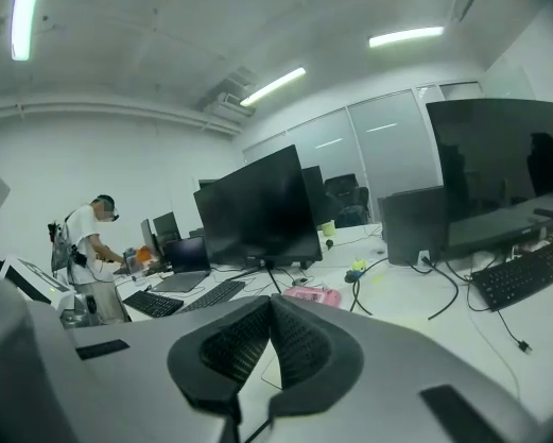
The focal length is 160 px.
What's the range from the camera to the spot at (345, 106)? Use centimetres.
251.1 centimetres.
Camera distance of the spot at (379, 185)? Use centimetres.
257.4 centimetres.
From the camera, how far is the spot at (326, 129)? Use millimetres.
2808 millimetres.
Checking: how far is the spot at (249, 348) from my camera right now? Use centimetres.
8.1 centimetres.
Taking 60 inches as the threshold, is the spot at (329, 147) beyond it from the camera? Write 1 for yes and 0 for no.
1
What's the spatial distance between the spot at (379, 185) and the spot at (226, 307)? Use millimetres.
3176 millimetres.
